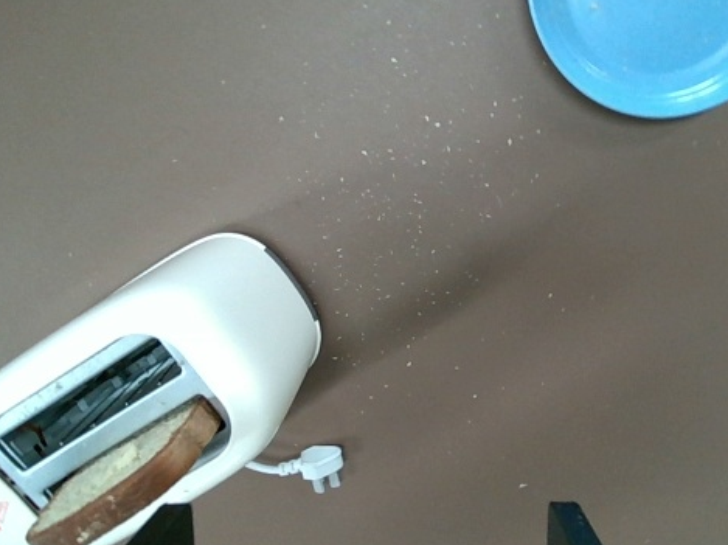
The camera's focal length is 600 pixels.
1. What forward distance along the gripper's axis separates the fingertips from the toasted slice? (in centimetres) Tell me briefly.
Estimated 13.2 centimeters.
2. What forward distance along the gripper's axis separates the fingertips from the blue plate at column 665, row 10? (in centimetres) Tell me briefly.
Estimated 28.0 centimeters.
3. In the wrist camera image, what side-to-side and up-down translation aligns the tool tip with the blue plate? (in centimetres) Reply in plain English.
Needs 19.0 centimeters to the right and 23.6 centimeters up to point at the blue plate.
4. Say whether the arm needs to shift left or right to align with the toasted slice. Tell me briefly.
Left, that's it.
